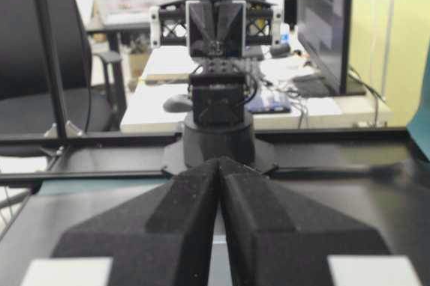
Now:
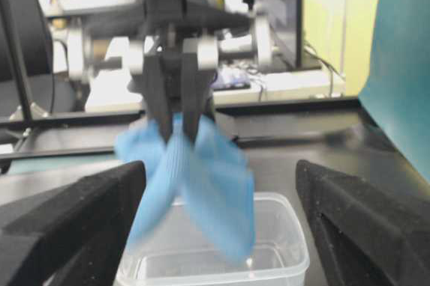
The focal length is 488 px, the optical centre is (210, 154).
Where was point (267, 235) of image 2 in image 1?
hidden
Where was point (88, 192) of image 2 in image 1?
on the gripper
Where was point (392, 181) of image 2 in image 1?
out of view
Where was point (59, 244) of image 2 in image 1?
on the gripper
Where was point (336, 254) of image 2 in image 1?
on the gripper
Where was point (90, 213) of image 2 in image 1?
on the gripper
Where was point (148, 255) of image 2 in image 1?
out of view
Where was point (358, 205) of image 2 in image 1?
on the gripper
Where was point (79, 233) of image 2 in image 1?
on the gripper
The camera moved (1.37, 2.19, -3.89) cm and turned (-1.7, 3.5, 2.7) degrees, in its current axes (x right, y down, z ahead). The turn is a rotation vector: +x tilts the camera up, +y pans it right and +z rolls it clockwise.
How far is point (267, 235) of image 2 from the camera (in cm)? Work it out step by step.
In image 1: hidden, so can't triangulate
Estimated depth ≈ 57.0 cm
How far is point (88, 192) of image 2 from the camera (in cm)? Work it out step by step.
In image 1: it moves with the camera, so can't triangulate
Estimated depth ≈ 11.8 cm
